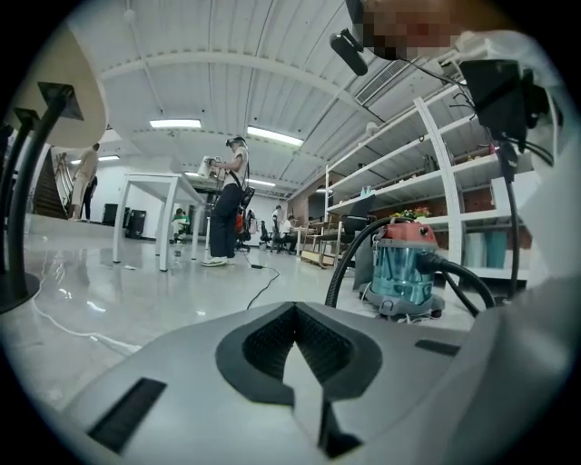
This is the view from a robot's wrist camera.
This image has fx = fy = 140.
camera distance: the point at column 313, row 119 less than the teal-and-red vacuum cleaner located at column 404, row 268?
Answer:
no
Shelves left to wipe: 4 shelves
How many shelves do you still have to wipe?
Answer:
I still have 4 shelves to wipe.
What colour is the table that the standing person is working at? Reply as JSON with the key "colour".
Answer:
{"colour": "white"}
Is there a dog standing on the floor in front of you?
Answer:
No, there is no dog on the floor in front of me.
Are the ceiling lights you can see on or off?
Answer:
Switched on
